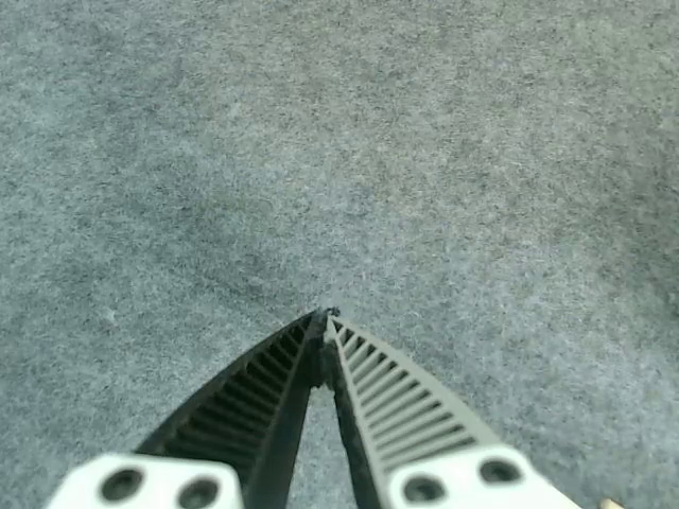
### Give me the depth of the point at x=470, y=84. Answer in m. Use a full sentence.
From where the picture was taken, the point at x=470, y=84 is about 0.245 meters away.

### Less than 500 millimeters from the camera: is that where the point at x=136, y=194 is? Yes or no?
Yes.

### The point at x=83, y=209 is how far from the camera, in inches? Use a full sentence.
The point at x=83, y=209 lies at roughly 8.2 inches from the camera.

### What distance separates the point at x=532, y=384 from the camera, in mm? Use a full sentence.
The point at x=532, y=384 lies at roughly 193 millimeters from the camera.

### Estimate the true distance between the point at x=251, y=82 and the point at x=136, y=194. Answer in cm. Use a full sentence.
Going straight from the point at x=251, y=82 to the point at x=136, y=194 covers 7.9 centimeters.

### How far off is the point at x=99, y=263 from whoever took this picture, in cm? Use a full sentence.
The point at x=99, y=263 has a depth from the camera of 20.0 centimeters.

